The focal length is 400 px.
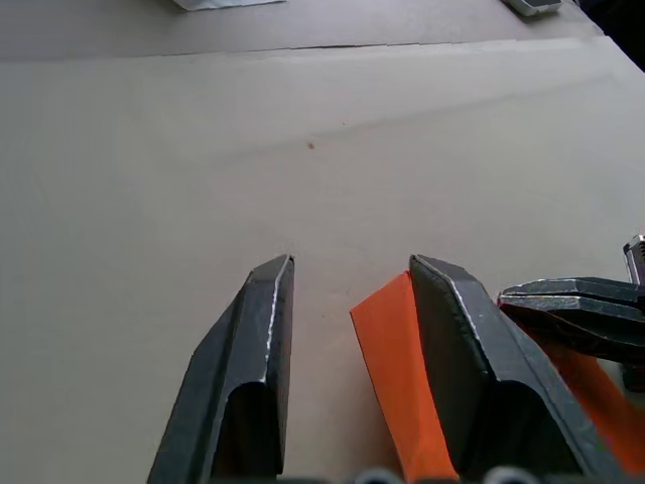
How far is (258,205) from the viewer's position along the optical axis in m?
0.15

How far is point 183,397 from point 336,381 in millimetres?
70

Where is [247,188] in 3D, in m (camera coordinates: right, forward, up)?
(-0.028, 0.150, 0.020)

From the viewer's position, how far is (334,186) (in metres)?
0.17

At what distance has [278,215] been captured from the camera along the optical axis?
15.0 cm

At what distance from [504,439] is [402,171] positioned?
0.14 meters

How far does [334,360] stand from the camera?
0.13 metres

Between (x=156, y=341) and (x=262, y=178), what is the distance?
0.237 feet

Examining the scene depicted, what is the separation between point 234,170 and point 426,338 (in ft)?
0.33

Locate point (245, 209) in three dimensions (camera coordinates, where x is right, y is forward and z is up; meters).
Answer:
(-0.028, 0.145, 0.011)

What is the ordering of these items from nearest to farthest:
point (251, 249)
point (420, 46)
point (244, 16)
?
point (251, 249)
point (244, 16)
point (420, 46)

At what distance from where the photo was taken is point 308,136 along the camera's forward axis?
178 mm

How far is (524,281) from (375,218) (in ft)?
0.25

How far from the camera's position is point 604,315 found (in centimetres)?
15.4

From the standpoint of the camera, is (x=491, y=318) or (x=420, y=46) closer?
(x=491, y=318)

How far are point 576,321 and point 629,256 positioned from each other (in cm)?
6.2

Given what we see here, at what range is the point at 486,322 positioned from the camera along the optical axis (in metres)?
0.07

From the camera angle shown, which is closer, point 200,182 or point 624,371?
point 200,182

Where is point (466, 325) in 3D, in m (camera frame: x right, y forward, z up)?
(0.024, 0.067, -0.014)

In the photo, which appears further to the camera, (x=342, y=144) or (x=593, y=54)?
(x=593, y=54)

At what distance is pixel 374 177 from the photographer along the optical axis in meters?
0.18

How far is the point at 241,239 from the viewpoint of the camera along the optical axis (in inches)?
5.44

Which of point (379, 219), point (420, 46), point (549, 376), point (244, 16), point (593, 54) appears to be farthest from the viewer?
point (593, 54)
